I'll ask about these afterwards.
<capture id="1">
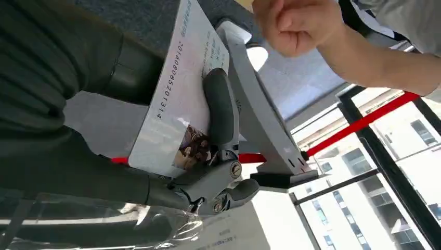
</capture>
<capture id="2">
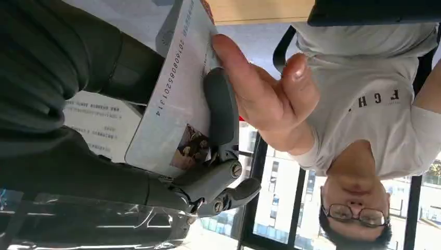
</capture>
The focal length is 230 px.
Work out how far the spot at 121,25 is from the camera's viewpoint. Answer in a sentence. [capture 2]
Judging by eye, the spot at 121,25 is 242 centimeters from the camera.
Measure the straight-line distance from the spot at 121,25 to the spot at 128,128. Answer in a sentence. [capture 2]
As the crow flies, the spot at 121,25 to the spot at 128,128 is 142 centimeters.
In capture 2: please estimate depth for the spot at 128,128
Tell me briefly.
The spot at 128,128 sits 323 centimeters from the camera.
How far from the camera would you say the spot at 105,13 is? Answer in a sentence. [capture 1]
The estimated depth of the spot at 105,13 from the camera is 103 centimeters.
